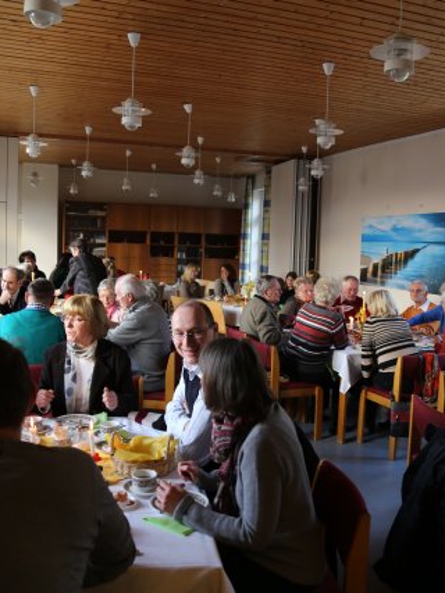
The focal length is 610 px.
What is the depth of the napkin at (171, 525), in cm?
186.4
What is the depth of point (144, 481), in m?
2.111
